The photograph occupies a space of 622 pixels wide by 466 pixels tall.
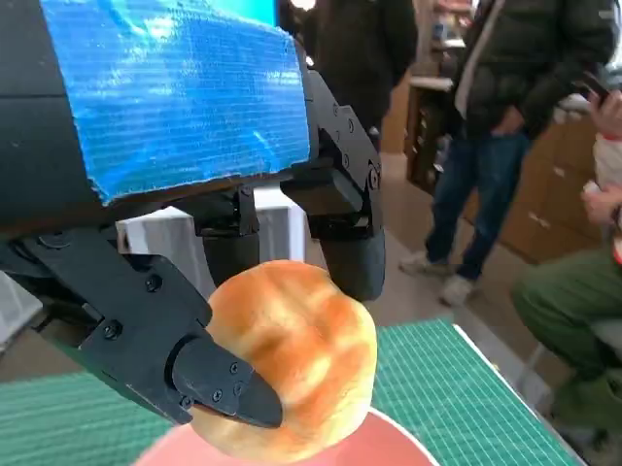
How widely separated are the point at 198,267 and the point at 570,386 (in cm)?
129.2

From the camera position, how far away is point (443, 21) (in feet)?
12.656

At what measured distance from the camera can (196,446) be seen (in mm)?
243

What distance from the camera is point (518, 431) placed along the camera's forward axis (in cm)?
34.9

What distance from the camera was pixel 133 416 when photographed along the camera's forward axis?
362mm

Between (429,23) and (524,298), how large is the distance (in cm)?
378.8

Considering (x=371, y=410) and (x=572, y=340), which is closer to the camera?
(x=371, y=410)

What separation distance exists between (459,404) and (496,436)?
0.138 ft

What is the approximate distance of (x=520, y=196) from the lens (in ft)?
6.929

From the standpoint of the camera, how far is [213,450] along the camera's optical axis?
0.251 metres

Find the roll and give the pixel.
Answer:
(293,354)

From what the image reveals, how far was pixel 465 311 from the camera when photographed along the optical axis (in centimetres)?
169.9

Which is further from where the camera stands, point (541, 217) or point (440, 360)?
point (541, 217)

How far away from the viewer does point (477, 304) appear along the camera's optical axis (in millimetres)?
1746

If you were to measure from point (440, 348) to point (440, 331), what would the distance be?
1.31 inches

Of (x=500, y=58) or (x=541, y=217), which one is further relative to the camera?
(x=541, y=217)

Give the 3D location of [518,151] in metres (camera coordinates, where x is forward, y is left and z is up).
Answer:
(1.400, -0.773, 0.310)

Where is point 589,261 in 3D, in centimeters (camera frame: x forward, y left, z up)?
(95.4, -70.7, -6.6)
